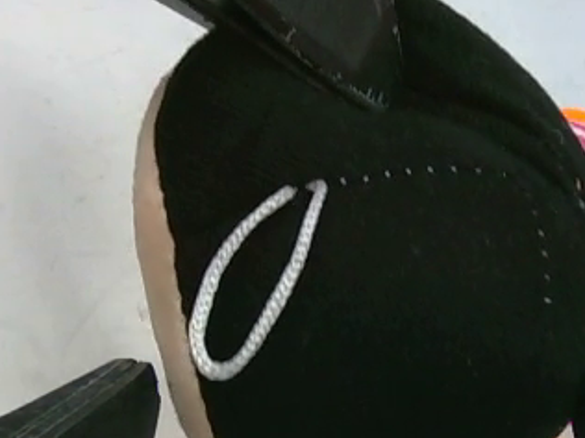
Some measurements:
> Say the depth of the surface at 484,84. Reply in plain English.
Maybe 13.9 cm.
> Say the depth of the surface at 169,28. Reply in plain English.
47.8 cm from the camera.
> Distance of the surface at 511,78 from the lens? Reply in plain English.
About 14.2 cm from the camera.
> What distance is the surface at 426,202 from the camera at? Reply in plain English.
Its depth is about 12.2 cm.
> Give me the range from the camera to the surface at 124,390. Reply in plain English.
Roughly 13.2 cm.
